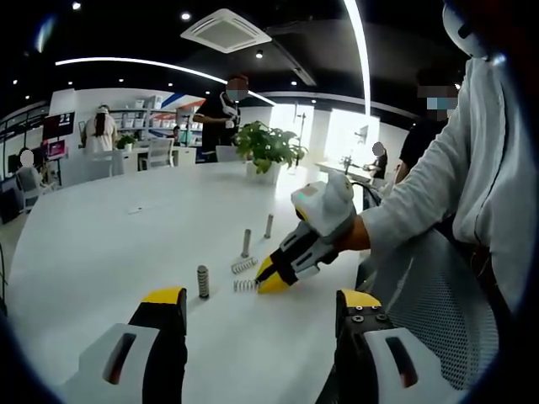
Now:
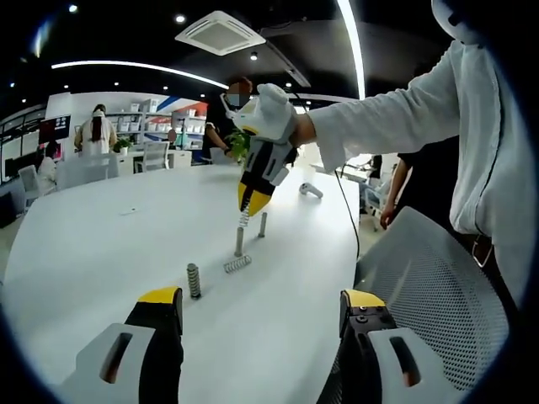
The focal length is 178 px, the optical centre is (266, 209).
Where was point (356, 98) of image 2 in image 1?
[362, 97]
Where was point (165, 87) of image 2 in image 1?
[170, 84]
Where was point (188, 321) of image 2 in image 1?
[197, 320]
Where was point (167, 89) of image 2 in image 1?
[172, 86]
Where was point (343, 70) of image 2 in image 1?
[348, 69]
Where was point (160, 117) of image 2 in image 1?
[164, 113]
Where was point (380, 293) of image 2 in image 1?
[379, 294]
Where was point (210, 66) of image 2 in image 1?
[215, 63]
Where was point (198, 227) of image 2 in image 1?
[205, 227]
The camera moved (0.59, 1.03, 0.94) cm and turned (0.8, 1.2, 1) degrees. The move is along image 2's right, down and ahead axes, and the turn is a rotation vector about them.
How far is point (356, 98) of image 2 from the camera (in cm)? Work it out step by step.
Same point in image 1: (362, 97)
Lens distortion: too large to triangulate
Depth: about 352.1 cm
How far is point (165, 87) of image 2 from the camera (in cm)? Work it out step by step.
Same point in image 1: (170, 84)
Lens distortion: too large to triangulate
Depth: about 359.5 cm
